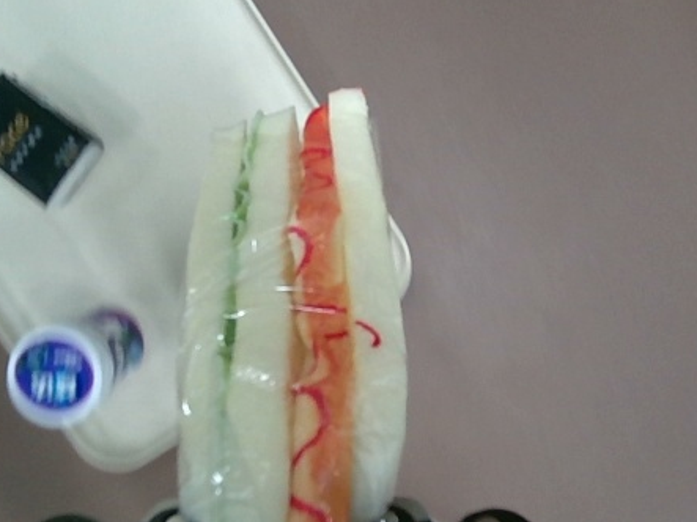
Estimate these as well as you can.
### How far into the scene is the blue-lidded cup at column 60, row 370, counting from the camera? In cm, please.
Looks like 33.3 cm.

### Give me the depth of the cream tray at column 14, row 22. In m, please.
About 0.394 m.

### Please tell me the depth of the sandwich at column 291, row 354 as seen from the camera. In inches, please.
About 4.6 in.

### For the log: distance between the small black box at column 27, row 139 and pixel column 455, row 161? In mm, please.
Straight line: 275 mm.

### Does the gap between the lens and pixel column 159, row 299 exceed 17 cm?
yes

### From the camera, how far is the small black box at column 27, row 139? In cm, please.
It's about 37.1 cm away.

